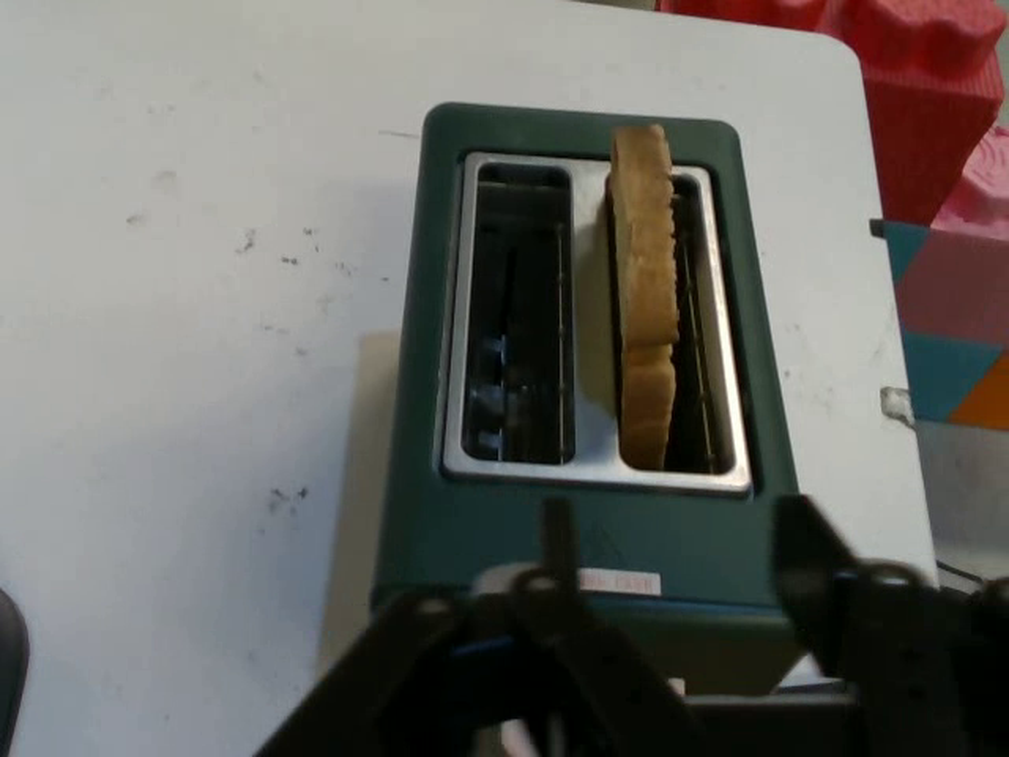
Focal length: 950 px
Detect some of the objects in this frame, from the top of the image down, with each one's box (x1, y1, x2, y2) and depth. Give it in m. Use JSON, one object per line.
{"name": "red toy block", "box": [656, 0, 1006, 226], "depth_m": 0.852}
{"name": "green toaster", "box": [372, 104, 799, 694], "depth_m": 0.397}
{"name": "bread slice", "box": [609, 125, 678, 470], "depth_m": 0.284}
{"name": "black plastic object", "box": [0, 591, 28, 757], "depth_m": 0.396}

